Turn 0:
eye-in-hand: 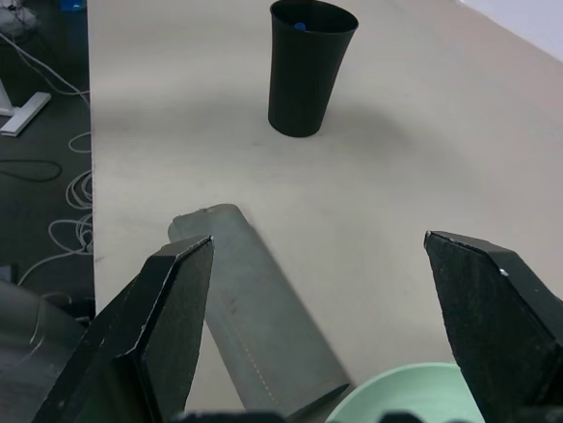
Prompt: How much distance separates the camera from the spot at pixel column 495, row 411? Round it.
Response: 7 cm

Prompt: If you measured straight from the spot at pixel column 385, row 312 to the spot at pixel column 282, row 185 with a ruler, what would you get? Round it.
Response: 15 cm

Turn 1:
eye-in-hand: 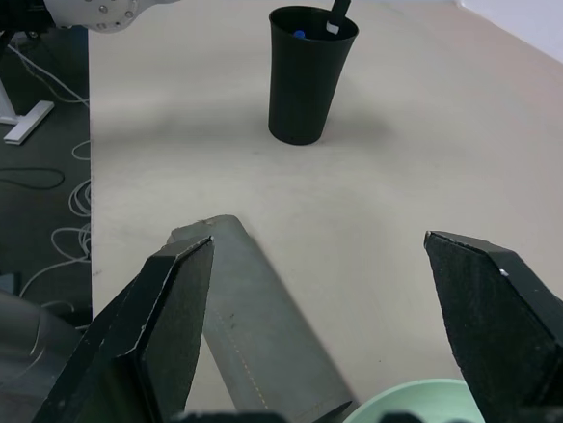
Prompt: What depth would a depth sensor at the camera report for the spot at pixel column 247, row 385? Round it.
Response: 22 cm

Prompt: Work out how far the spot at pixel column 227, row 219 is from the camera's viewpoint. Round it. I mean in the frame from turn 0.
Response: 29 cm

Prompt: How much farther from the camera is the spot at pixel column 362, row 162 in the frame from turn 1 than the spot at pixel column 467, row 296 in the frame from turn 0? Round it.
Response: 32 cm

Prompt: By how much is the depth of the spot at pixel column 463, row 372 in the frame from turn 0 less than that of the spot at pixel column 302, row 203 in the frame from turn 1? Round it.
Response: 26 cm

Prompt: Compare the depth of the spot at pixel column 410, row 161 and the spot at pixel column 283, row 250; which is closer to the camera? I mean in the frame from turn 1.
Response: The spot at pixel column 283, row 250

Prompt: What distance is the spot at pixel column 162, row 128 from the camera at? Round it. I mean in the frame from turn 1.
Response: 40 cm

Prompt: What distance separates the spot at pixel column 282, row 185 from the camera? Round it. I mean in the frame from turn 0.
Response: 36 cm

